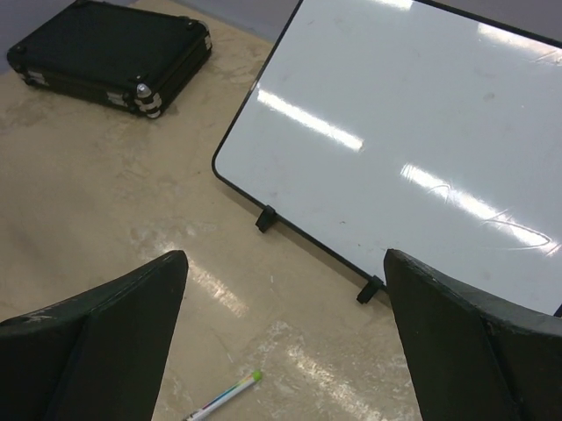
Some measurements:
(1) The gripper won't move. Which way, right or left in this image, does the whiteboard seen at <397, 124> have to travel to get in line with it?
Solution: Left
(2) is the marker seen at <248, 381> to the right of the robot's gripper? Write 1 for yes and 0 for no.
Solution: 0
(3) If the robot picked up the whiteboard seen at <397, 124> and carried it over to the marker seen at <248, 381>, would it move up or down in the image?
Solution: Down
